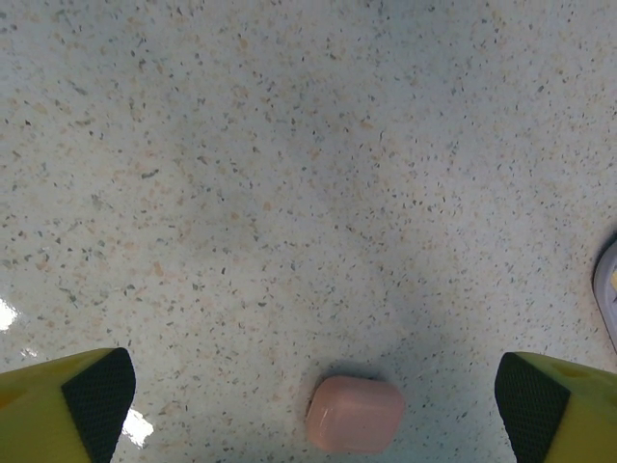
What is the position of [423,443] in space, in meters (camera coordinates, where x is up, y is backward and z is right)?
(-0.152, -0.267, 0.083)

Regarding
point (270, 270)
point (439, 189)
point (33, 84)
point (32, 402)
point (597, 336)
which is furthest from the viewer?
point (597, 336)

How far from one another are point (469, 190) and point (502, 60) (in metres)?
0.08

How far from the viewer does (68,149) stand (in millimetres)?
157

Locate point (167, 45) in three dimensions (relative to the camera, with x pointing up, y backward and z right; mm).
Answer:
(81, -163, -62)

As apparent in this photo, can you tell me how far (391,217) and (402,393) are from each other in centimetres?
12.1

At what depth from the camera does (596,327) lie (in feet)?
1.02

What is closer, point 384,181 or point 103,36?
point 103,36

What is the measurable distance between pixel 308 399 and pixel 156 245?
0.13 m

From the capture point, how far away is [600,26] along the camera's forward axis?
248 millimetres

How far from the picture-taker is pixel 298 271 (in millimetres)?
206

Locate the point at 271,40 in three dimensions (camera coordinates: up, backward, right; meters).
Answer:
(0.091, -0.177, -0.018)

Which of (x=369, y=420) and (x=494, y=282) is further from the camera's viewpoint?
(x=494, y=282)

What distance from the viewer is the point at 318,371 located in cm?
22.3

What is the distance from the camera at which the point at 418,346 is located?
0.25 m

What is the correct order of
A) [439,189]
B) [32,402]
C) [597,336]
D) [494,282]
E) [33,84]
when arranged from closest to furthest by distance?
[32,402]
[33,84]
[439,189]
[494,282]
[597,336]

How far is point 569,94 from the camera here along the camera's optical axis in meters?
0.25

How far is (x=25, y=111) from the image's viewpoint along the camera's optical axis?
0.490 ft

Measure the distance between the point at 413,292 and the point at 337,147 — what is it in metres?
0.10

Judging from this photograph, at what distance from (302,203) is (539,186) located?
0.17 m

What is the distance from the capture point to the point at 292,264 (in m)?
0.20

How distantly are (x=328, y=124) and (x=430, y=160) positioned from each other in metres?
0.07

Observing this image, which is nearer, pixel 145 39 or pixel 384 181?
pixel 145 39
